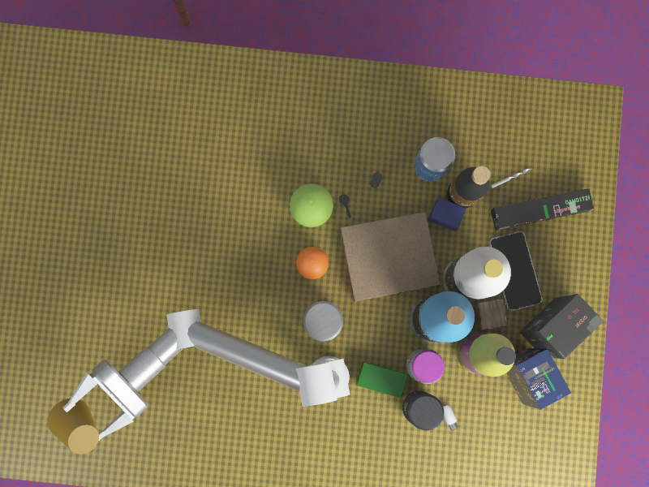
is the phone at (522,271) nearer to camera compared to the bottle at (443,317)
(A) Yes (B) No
(B)
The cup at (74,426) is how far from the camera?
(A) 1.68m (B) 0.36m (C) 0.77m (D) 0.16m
(A)
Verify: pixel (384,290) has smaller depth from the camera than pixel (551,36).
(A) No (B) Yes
(B)
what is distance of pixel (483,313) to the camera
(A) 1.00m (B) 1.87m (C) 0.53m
(B)
